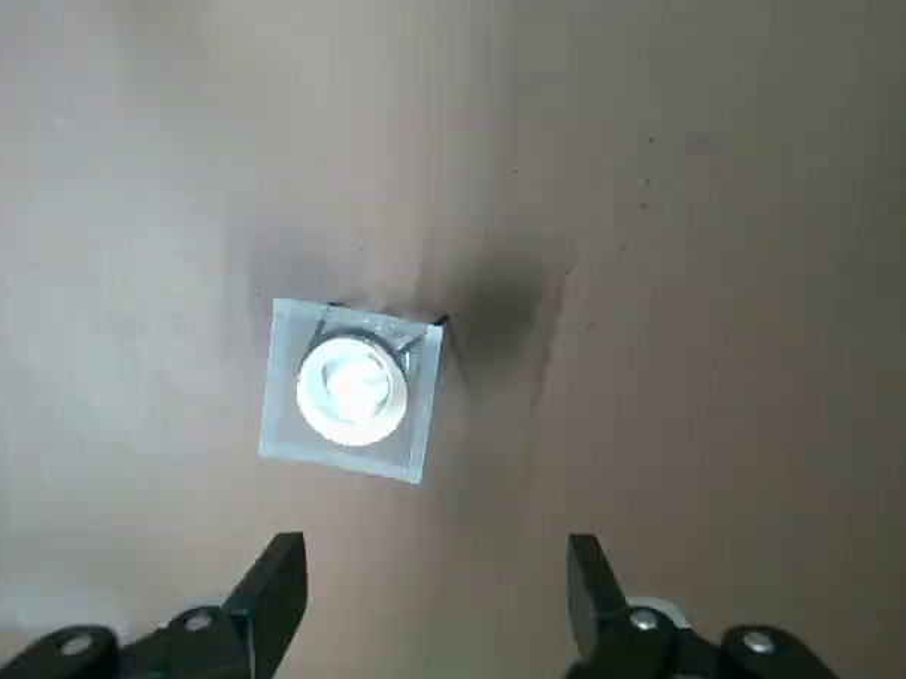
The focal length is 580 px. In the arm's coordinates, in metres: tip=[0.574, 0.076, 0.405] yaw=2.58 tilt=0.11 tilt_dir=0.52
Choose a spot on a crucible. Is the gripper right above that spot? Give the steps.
Crucible: at (350, 388)
Where the gripper would land: (487, 315)
Gap right in the image ≈ -0.097 m
Gap up in the image ≈ -0.032 m
Image right, in the arm's axes = (cos(yaw), sin(yaw)) = (cos(2.58), sin(2.58)) = (-0.846, 0.533)
Image up, in the arm's axes = (-sin(yaw), cos(yaw)) = (-0.533, -0.846)
Move = gap right · image right + gap up · image up = -0.097 · (-0.846, 0.533) + (-0.032) · (-0.533, -0.846) = (0.099, -0.025) m
Target = tip + move = (0.574, 0.076) + (0.099, -0.025) = (0.673, 0.051) m
Distance to move = √(0.099² + (-0.025)²) = 0.102 m
Lined up (within 0.02 m)? 0.102 ≥ 0.02, so no
